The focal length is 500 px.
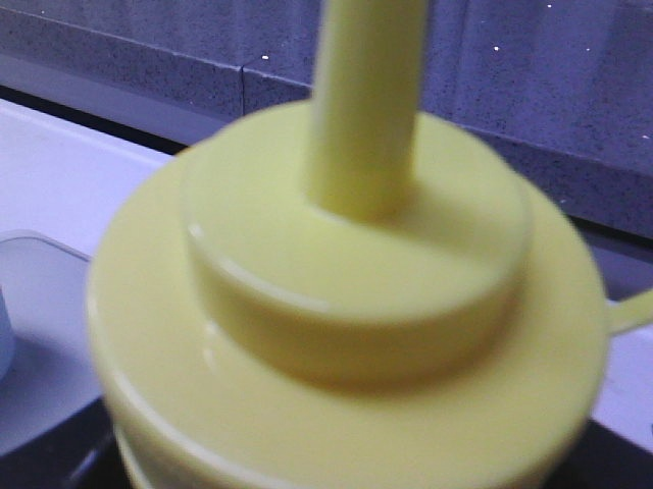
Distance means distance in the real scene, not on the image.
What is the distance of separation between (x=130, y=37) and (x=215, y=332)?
0.40 metres

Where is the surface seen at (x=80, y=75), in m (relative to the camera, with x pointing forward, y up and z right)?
(0.441, 0.137, -0.212)

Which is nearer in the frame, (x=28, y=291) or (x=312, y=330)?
(x=312, y=330)

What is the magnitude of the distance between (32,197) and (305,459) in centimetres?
40.6

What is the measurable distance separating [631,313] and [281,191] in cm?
6.9

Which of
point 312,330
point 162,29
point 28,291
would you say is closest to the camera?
point 312,330

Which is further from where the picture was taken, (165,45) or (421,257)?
(165,45)

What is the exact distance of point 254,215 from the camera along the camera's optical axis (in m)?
0.06

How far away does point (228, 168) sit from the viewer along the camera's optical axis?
0.219ft

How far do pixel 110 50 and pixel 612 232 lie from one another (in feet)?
1.29

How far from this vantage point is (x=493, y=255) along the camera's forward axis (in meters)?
0.06

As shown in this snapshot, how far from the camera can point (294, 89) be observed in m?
0.35

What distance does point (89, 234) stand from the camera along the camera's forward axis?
35.8 cm

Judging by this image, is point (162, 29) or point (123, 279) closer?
point (123, 279)

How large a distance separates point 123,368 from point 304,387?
2.0cm

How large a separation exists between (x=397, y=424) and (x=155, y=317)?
0.03m

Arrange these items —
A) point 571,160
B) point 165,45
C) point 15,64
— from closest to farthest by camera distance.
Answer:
point 571,160 → point 165,45 → point 15,64

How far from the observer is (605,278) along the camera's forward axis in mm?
343

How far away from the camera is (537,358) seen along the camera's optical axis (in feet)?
0.20

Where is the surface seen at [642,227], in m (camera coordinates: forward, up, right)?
(0.295, 0.003, 0.186)

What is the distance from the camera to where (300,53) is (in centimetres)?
39.4

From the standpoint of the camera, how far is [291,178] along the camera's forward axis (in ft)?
0.21

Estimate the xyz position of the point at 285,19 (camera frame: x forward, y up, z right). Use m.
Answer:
(0.458, 0.193, -0.035)
